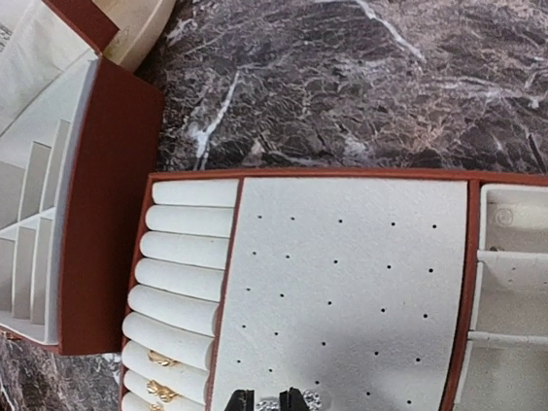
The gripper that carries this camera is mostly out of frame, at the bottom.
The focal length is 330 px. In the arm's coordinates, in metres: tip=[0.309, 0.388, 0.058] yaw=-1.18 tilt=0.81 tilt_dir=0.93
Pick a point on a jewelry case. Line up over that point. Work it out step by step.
Jewelry case: at (413, 296)
Where the gripper would land: (266, 402)
Error right in the image ≈ 0.043 m
Error up in the image ≈ 0.032 m
Image right, in the arm's axes = (cos(yaw), sin(yaw)) = (cos(-1.18), sin(-1.18)) = (0.381, -0.925)
Image up, in the arm's axes = (-sin(yaw), cos(yaw)) = (0.925, 0.381)
Move = error right × image right + error up × image up = 0.043 × (0.381, -0.925) + 0.032 × (0.925, 0.381) = (0.046, -0.028) m
Target = tip + move = (0.309, 0.388) + (0.046, -0.028) = (0.355, 0.360) m
Distance to move = √(0.046² + (-0.028)²) = 0.054 m
Lined up to begin with (within 0.02 m)? 0.054 ≥ 0.02, so no
